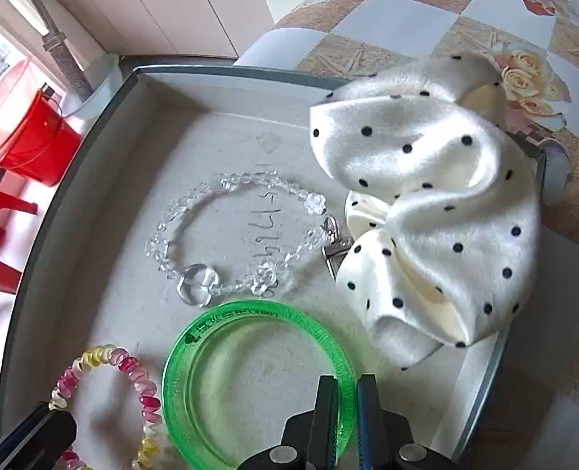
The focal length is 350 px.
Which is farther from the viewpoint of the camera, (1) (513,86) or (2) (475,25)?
(2) (475,25)

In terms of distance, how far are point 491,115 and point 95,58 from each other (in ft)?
5.452

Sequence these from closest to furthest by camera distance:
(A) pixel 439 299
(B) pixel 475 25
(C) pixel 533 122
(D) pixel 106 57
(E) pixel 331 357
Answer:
(A) pixel 439 299
(E) pixel 331 357
(C) pixel 533 122
(B) pixel 475 25
(D) pixel 106 57

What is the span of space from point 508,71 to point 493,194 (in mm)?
153

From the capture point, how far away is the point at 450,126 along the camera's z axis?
66 millimetres

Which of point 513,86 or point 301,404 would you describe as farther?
point 513,86

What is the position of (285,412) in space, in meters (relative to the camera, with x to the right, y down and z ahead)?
(-0.003, 0.068, 0.122)

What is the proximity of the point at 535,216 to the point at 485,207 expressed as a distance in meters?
0.012

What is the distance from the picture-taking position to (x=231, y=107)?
0.178 m

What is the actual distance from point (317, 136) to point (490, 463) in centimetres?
13.4

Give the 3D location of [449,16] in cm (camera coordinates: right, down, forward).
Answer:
(9.8, -15.8, 18.5)

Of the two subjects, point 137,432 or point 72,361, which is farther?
point 72,361

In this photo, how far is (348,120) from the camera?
3.16 inches

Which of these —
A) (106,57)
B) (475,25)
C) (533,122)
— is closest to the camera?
(533,122)

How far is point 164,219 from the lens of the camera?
0.168m

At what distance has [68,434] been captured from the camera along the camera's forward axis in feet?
0.397

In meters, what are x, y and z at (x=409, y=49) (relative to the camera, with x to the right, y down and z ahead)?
(0.065, -0.115, 0.178)

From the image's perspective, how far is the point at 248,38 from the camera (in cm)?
84.5

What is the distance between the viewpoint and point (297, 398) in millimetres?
123

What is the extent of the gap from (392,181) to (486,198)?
0.022 m

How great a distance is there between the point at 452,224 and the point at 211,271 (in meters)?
0.107

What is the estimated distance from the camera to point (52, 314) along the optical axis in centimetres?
16.4

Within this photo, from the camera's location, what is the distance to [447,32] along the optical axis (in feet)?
0.588
